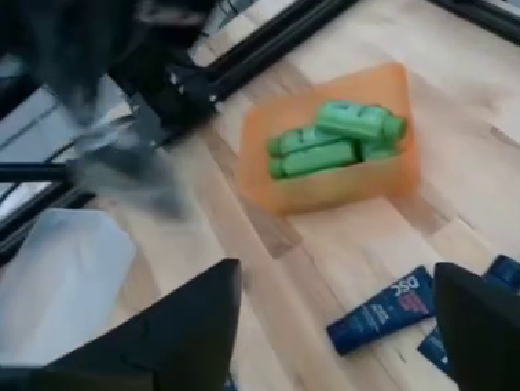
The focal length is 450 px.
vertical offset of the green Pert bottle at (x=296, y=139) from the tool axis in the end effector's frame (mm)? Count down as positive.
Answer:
57
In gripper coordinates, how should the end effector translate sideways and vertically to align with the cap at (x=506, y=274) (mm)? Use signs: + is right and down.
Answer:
(155, 119)
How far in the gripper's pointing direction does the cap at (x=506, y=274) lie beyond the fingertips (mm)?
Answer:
208
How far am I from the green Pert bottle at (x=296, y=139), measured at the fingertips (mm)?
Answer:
412
